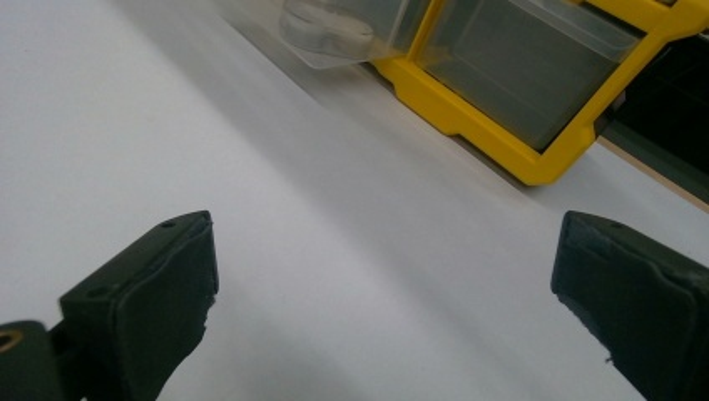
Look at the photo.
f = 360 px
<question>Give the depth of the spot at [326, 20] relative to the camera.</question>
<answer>roughly 22.0 cm</answer>
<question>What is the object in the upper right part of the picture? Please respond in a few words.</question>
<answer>A yellow-framed storage organizer</answer>
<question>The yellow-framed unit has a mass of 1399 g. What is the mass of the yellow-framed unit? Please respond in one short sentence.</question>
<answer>The yellow-framed unit has a mass of 1399 g.</answer>
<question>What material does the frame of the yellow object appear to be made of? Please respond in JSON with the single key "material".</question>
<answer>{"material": "plastic"}</answer>
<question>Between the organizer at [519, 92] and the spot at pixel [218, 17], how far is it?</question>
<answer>roughly 22.8 cm</answer>
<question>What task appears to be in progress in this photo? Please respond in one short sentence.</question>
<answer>An open gripper appears to be positioned over a white surface near a storage unit, but the exact task is not clear.</answer>
